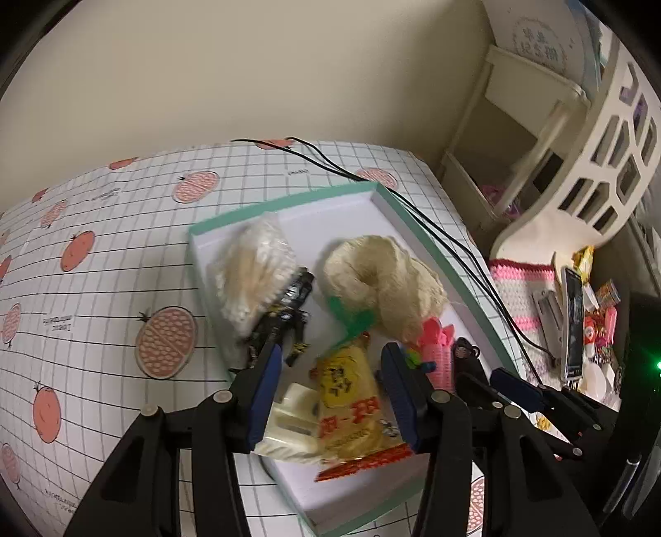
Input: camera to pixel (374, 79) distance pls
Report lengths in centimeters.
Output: About 33.4 centimeters.
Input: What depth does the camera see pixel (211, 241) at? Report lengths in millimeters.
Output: About 246 millimeters.
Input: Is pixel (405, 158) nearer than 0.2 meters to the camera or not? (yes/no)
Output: No.
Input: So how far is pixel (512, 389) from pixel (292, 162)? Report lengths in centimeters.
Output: About 38.5 centimeters.
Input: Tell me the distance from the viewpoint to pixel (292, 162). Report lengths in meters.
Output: About 0.347 meters.
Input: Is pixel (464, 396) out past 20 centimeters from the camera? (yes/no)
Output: No.
